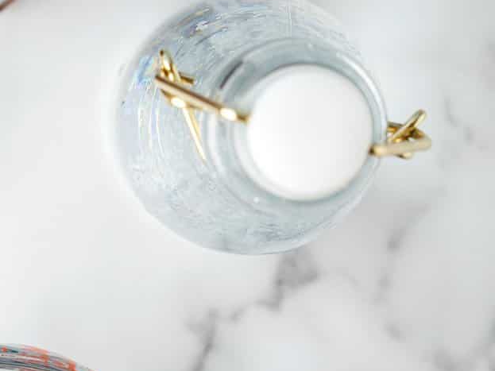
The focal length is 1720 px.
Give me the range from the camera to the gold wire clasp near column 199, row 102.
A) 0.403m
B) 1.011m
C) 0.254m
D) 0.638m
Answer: A
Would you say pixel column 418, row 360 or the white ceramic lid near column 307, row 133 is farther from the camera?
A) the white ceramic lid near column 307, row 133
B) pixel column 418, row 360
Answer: B
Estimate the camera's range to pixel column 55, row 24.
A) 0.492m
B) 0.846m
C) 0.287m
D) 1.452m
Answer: A
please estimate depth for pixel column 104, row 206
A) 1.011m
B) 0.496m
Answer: B
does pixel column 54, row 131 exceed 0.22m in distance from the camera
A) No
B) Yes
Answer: B
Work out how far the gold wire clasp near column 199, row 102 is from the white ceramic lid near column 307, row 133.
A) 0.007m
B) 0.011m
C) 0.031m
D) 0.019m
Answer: C
